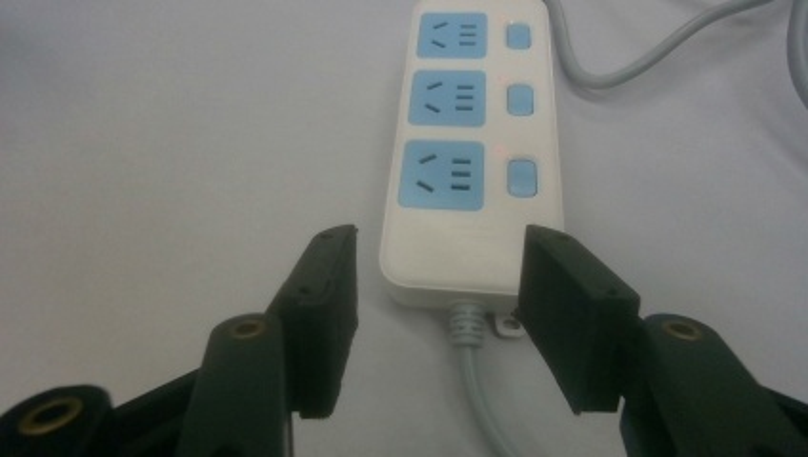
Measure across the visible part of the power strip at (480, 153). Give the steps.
Real span ~ 6.9 cm
Opposite edges: (394, 147), (557, 160)
Apparent span = sqrt((557 - 394)**2 + (160 - 147)**2) = 164 px
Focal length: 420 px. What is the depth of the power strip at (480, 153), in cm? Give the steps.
Distance from the camera = focal length * real span / apparent span = 420 * 6.9 / 164 = 17.7 cm
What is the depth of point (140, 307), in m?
0.19
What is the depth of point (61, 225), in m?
0.21
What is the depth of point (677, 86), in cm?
22.0
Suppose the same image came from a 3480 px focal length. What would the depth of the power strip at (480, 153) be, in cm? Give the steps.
Distance from the camera = focal length * real span / apparent span = 3480 * 6.9 / 164 = 146.4 cm
